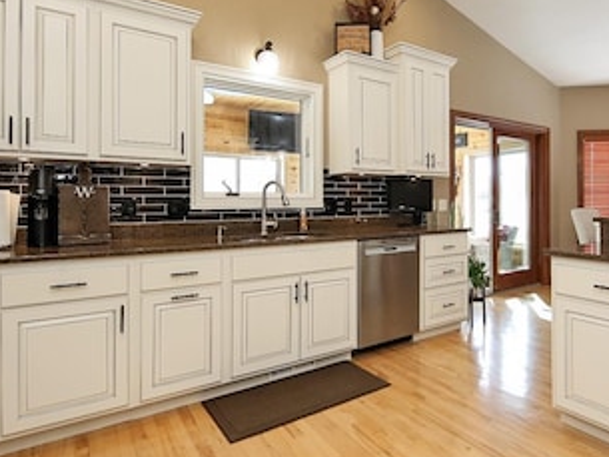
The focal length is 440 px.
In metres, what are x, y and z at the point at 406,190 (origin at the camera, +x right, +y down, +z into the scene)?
(0.97, -0.36, 3.91)

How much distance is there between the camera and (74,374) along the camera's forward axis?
2.33 metres

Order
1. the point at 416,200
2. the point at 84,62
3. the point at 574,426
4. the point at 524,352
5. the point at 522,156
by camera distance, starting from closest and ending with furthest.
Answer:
the point at 574,426 → the point at 84,62 → the point at 524,352 → the point at 416,200 → the point at 522,156

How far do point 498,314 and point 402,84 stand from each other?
2434 mm

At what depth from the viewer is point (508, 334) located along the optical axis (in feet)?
11.7

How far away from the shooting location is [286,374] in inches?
118

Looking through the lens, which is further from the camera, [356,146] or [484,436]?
[356,146]

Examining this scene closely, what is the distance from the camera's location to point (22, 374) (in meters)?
2.23

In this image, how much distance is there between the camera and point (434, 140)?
3818 mm

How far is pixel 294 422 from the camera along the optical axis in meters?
2.41

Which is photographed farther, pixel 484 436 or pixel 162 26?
pixel 162 26

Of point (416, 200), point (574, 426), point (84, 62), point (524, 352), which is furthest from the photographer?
point (416, 200)

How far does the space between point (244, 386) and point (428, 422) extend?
114 centimetres

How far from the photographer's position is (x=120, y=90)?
104 inches

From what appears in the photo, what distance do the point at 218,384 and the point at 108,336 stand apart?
678 millimetres

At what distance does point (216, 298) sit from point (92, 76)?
1368mm

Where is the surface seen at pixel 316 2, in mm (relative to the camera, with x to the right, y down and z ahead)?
(143, -1901, 3620)

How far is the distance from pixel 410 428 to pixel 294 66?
272cm

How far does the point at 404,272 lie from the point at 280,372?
1161mm

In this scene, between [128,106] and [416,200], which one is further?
[416,200]

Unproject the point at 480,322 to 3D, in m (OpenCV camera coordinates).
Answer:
(1.70, 0.88, 4.00)

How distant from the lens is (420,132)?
3722 millimetres

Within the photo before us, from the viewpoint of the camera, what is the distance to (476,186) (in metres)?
4.95
